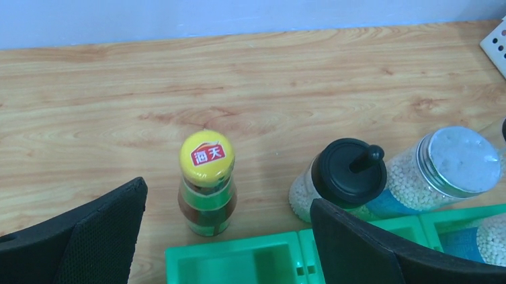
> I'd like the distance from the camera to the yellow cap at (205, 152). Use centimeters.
16.8 centimeters.
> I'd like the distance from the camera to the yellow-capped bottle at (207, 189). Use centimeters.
18.4 centimeters.
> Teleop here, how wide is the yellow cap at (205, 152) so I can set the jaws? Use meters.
0.031 meters.
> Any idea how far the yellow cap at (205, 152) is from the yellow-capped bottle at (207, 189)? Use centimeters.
2.8 centimeters.
